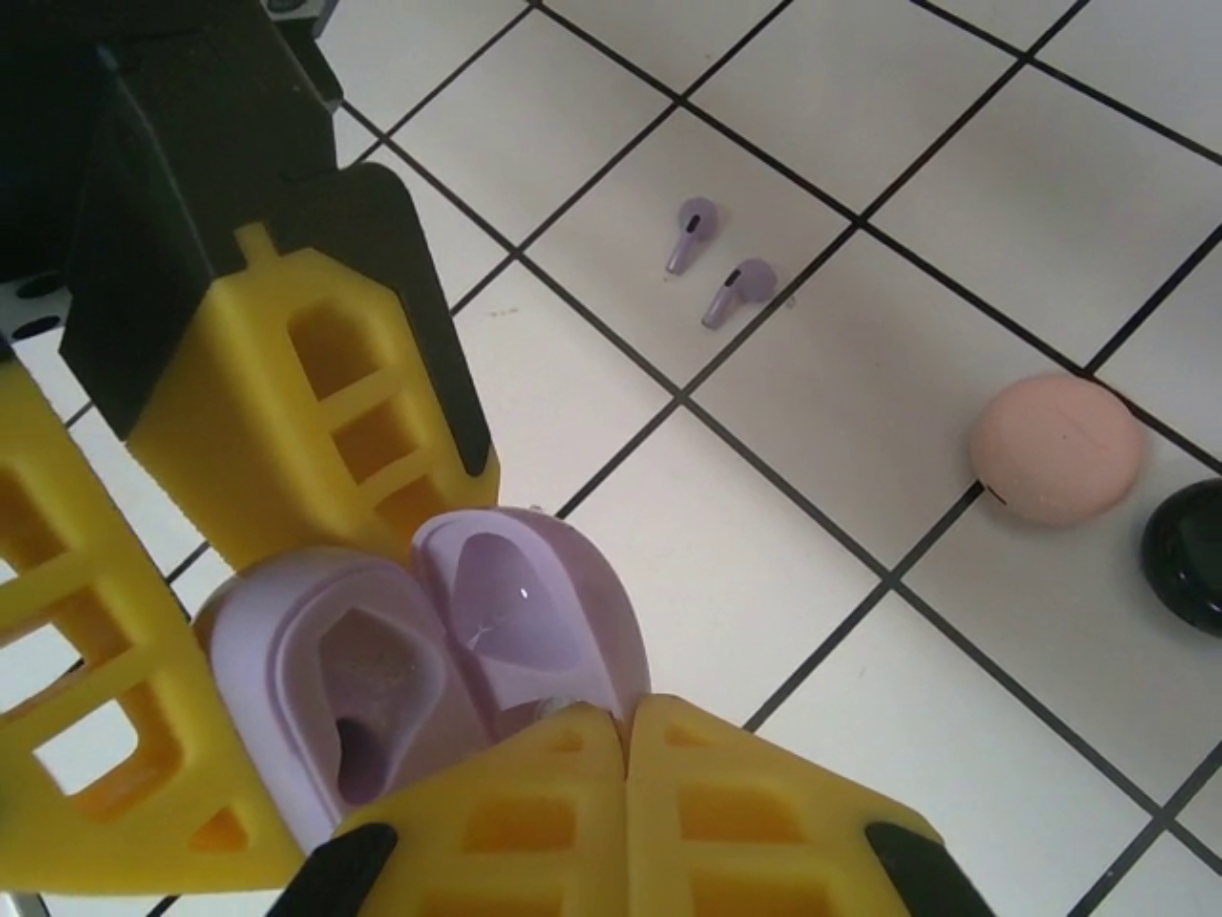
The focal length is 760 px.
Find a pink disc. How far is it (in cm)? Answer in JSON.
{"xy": [1058, 444], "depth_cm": 23.7}
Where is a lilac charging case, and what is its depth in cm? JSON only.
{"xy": [367, 673], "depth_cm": 8.0}
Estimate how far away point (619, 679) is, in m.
0.08
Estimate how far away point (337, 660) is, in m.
0.08
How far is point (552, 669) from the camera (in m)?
0.09
